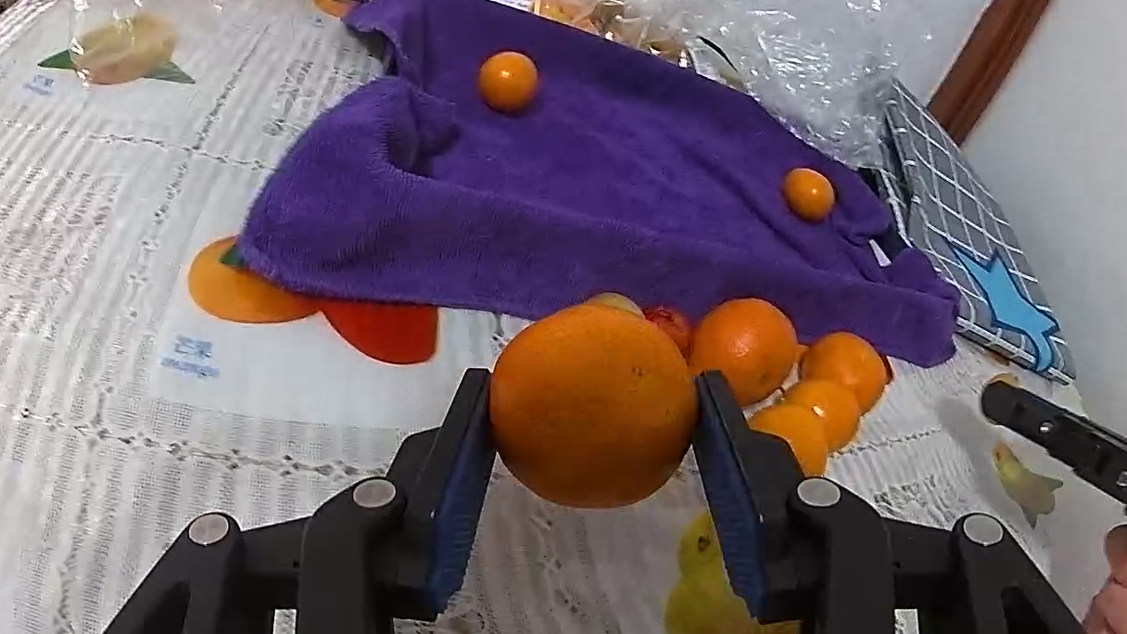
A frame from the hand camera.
Width across the large orange at (590, 388), please. Give it in cm. Round it.
=> 4 centimetres
From the camera, how far is the purple towel in cm? Round it.
=> 30 centimetres
What's the distance from my viewpoint to the large orange at (590, 388) in cm? Round it.
=> 10 centimetres
